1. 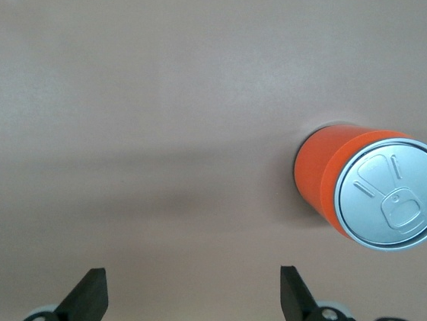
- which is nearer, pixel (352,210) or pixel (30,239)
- pixel (352,210)
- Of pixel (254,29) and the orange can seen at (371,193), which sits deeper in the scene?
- pixel (254,29)
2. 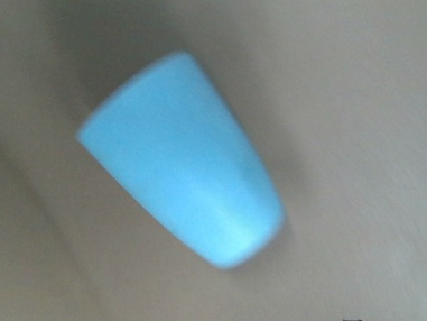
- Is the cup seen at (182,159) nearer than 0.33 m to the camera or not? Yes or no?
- yes
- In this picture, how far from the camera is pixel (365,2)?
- roughly 0.247 m
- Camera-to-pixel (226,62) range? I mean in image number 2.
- roughly 0.269 m
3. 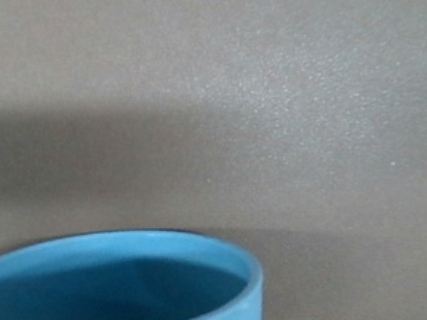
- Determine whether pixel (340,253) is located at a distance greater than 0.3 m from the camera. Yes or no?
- no
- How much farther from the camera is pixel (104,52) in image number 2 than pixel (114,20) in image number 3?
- 0.119 m
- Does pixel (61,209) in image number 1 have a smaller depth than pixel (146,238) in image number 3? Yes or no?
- no
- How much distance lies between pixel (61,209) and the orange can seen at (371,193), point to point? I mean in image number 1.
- roughly 0.611 m
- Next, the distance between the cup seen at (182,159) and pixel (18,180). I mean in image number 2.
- roughly 0.155 m
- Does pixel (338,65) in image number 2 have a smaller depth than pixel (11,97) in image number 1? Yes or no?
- yes
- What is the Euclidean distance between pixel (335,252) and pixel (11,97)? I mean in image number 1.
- roughly 0.767 m
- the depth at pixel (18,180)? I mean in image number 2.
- roughly 0.309 m
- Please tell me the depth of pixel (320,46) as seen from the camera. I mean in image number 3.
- roughly 0.174 m
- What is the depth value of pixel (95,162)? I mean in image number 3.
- roughly 0.168 m
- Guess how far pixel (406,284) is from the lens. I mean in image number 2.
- roughly 0.268 m
